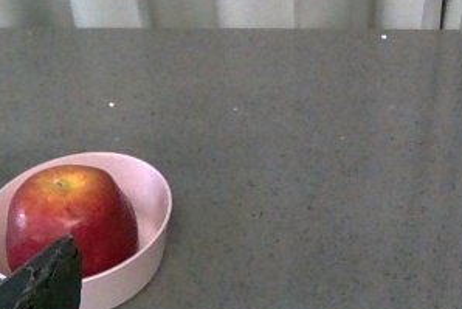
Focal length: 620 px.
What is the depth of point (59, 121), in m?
0.552
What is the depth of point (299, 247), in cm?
42.1
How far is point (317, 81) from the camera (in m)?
0.614
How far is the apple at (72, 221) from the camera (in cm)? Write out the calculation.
Physical size ≈ 7.4 cm
Opposite edges: (8, 221), (135, 221)
Size in the image = 135 - 8 = 127 px
Depth = focal length * physical size / size in the image = 620 * 7.4 / 127 = 36.1 cm
